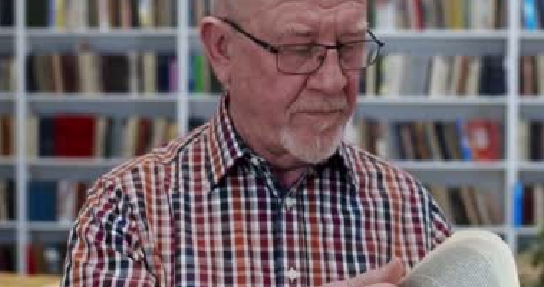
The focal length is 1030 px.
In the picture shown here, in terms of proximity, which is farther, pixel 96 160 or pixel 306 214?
pixel 96 160

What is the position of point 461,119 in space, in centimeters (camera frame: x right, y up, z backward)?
(109, 14, -591)

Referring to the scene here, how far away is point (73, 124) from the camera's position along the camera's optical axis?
5.84 m

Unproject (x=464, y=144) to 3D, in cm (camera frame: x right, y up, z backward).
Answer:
(106, 0, -565)

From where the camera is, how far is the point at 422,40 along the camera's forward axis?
5957mm

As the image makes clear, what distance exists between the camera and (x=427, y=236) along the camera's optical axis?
4.90 feet

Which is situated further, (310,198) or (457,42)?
(457,42)

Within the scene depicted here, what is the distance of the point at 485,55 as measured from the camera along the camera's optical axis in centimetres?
573

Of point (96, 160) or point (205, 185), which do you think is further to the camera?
point (96, 160)

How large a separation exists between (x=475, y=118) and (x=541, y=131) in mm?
439

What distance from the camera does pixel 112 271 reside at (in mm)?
1249

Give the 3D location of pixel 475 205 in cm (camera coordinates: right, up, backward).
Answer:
(113, -35, -567)

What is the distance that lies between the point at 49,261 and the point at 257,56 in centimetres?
471

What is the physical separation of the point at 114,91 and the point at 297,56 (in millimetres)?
4557

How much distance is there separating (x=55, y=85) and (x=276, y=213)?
181 inches

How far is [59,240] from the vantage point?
6.04 metres

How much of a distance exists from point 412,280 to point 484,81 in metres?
4.64

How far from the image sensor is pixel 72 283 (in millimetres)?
1261

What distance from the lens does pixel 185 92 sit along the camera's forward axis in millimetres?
5730

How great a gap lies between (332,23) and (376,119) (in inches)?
181

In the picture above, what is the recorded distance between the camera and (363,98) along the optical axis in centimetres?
566
